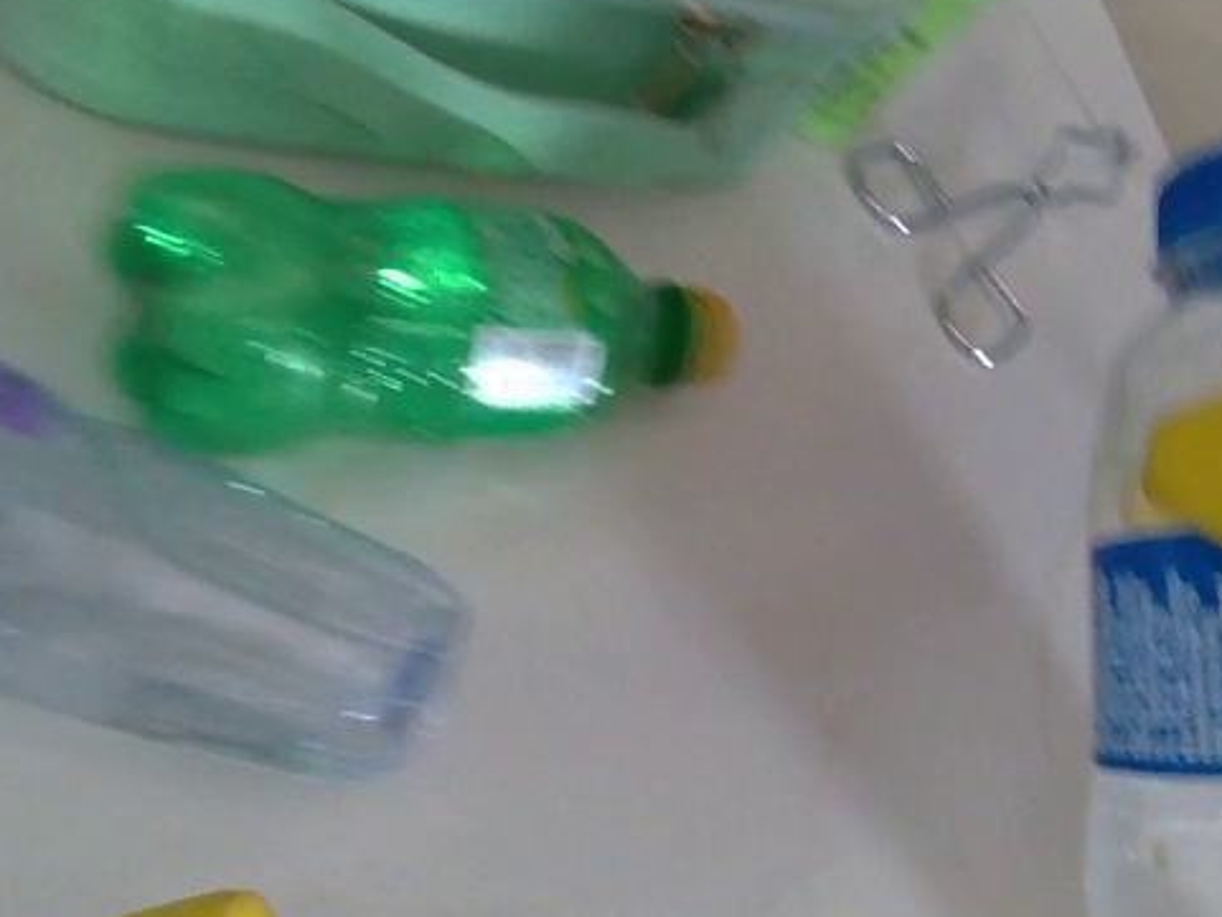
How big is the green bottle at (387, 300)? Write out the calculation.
Actual size ~ 14.1 cm
Edges: (129, 317), (671, 282)
Apparent size = sqrt((671 - 129)**2 + (317 - 282)**2) = 543 px
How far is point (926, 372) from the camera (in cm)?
40.8
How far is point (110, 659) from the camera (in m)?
0.178
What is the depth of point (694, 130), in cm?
28.9
